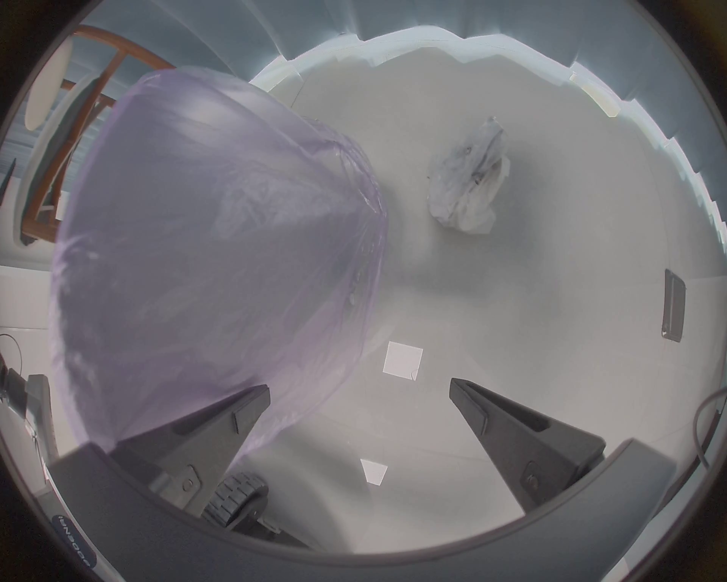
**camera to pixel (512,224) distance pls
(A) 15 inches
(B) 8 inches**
B

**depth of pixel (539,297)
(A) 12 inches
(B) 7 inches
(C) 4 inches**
B

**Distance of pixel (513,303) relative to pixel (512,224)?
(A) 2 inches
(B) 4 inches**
B

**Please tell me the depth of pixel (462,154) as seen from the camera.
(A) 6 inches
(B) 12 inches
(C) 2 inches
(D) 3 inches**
A

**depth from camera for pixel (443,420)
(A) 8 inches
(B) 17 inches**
A

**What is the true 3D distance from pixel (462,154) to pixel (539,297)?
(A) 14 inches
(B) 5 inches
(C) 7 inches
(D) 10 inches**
C

